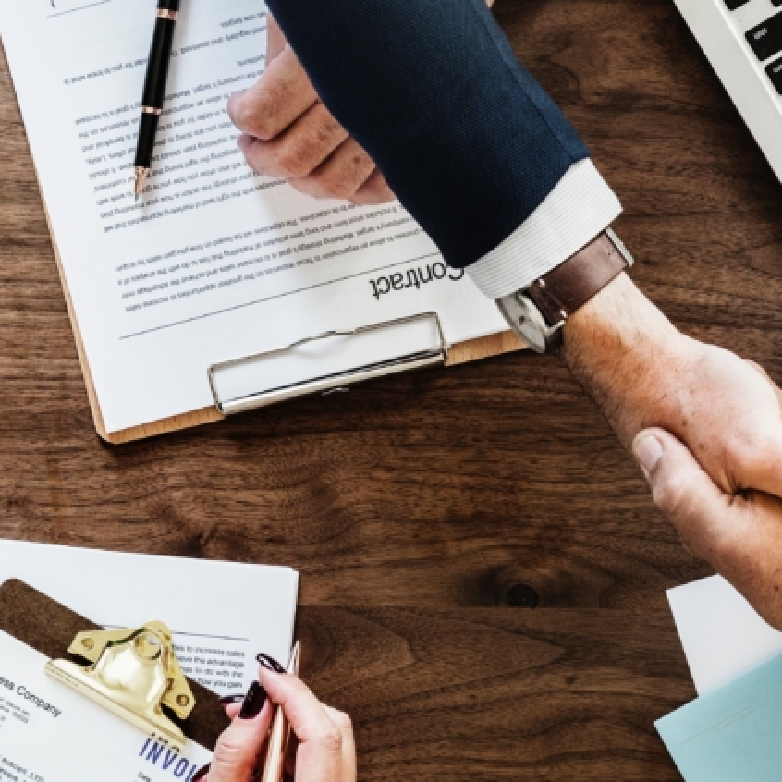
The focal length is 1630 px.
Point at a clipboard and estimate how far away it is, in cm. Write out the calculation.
Location: (322, 357)
Edges: (89, 411), (509, 331)
Apparent size = √((509 − 89)² + (411 − 331)²) = 428 px
True size ≈ 21.6 cm
Distance from the camera = focal length × true size ÷ apparent size = 1630 × 21.6 ÷ 428 = 82.3 cm
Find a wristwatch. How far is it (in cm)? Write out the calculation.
Location: (564, 291)
Edges: (516, 333), (622, 243)
Apparent size = √((622 − 516)² + (333 − 243)²) = 139 px
True size ≈ 5.9 cm
Distance from the camera = focal length × true size ÷ apparent size = 1630 × 5.9 ÷ 139 = 69.2 cm
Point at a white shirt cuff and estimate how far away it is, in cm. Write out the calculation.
Location: (549, 233)
Edges: (483, 291), (607, 182)
Apparent size = √((607 − 483)² + (291 − 182)²) = 165 px
True size ≈ 6.6 cm
Distance from the camera = focal length × true size ÷ apparent size = 1630 × 6.6 ÷ 165 = 65.2 cm
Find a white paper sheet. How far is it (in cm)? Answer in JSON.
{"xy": [102, 592], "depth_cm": 83.8}
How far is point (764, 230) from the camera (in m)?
0.832
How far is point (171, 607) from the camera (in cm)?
83.7
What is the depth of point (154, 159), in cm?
82.3
